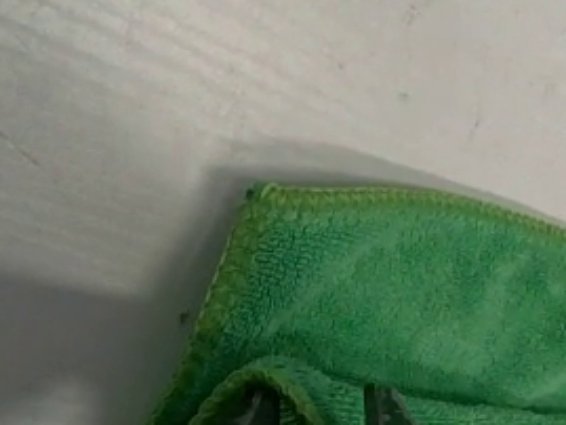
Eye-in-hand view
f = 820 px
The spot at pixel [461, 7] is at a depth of 175 millimetres.
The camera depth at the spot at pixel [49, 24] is 134 millimetres.
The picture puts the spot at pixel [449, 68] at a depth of 178 millimetres.
